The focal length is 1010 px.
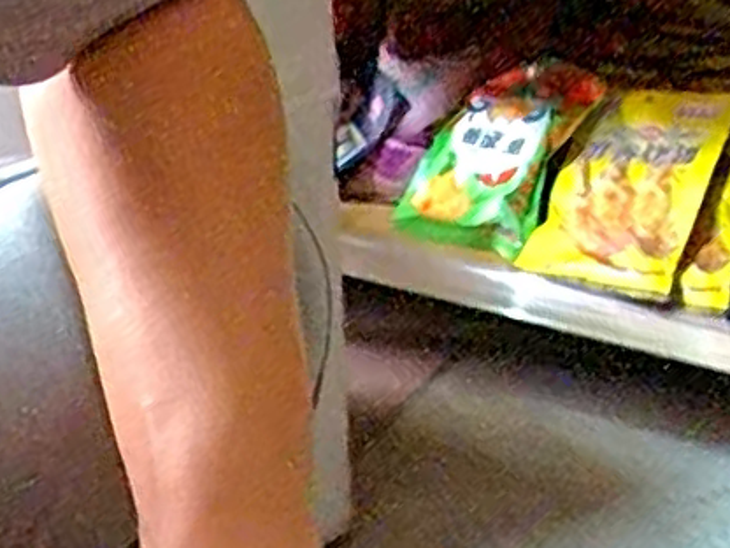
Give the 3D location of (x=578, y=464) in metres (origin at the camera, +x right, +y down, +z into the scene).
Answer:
(0.193, 0.172, 0.903)

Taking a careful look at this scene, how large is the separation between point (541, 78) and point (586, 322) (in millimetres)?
235

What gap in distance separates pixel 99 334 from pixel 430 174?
0.73 meters

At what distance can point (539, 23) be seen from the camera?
953 millimetres

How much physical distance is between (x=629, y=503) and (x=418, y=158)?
0.39 m

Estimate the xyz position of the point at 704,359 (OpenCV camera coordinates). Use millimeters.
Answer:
(289, 73, 848)

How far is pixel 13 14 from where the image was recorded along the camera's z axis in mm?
286

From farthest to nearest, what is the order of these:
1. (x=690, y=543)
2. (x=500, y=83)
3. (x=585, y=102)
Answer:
(x=500, y=83) > (x=585, y=102) > (x=690, y=543)

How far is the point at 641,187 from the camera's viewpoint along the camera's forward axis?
0.91 m

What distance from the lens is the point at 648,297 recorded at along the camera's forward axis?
0.85 metres

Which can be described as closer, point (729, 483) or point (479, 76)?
point (729, 483)

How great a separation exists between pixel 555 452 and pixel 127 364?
707mm

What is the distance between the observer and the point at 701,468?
854 millimetres

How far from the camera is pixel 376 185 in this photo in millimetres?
1070

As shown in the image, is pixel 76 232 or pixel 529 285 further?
pixel 529 285

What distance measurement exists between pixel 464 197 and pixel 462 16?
0.23 m

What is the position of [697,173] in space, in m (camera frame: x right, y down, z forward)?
(0.284, -0.086, 0.850)

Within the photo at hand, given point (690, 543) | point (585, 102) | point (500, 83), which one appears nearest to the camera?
point (690, 543)

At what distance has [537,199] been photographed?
0.95 metres

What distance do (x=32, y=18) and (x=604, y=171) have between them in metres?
0.71

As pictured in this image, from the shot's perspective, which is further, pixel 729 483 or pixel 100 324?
pixel 729 483

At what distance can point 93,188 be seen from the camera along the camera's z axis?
297 millimetres

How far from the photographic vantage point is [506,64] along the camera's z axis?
1.00m
